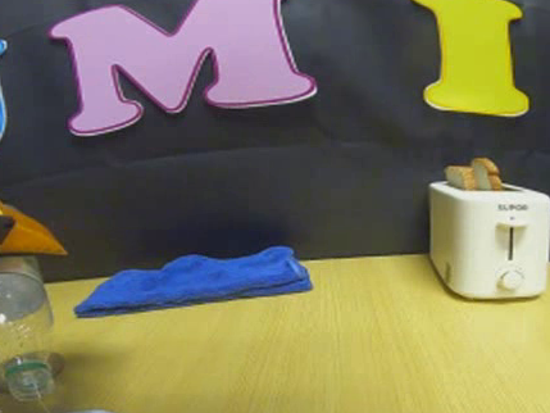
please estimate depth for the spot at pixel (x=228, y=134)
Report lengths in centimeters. Maybe 60 centimeters.
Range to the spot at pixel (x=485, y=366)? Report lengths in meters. 0.31 meters or so.
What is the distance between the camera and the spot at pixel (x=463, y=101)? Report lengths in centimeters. 57 centimeters or so.
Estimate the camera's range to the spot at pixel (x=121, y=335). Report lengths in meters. Around 0.46 meters.
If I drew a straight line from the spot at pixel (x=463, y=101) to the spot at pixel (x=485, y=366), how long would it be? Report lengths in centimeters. Looks like 44 centimeters.
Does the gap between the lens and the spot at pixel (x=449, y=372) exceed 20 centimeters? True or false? True.
